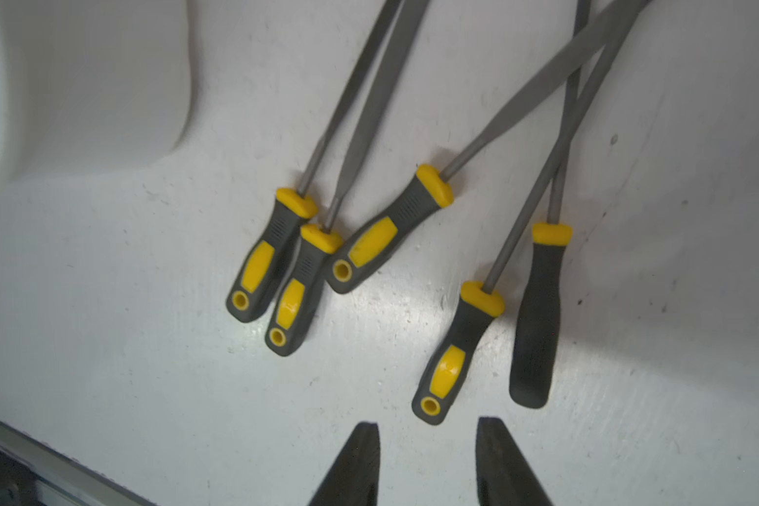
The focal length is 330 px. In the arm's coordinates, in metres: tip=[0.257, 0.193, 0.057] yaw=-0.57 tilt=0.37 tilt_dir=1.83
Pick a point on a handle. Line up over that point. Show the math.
Handle: at (478, 305)
Going straight down, the gripper lands at: (434, 366)
Error right in the image ≈ 0.015 m
Error up in the image ≈ 0.024 m
Image right, in the arm's axes = (cos(yaw), sin(yaw)) = (cos(-0.57), sin(-0.57)) = (0.842, -0.540)
Image up, in the arm's axes = (-sin(yaw), cos(yaw)) = (0.540, 0.842)
Move = error right · image right + error up · image up = 0.015 · (0.842, -0.540) + 0.024 · (0.540, 0.842) = (0.026, 0.012) m
Target = tip + move = (0.257, 0.193) + (0.026, 0.012) = (0.283, 0.205) m
Length of the move = √(0.026² + 0.012²) = 0.029 m
Lined up before the move (within 0.02 m)? 0.029 ≥ 0.02, so no
